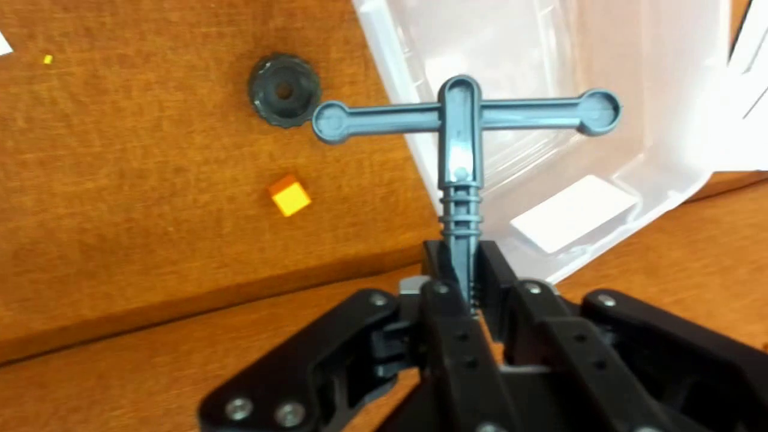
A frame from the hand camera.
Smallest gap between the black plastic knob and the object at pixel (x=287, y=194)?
5.1 centimetres.
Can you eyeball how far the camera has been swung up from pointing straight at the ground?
31°.
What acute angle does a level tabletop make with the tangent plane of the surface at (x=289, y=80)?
12°.
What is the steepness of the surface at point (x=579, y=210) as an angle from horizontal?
70°.
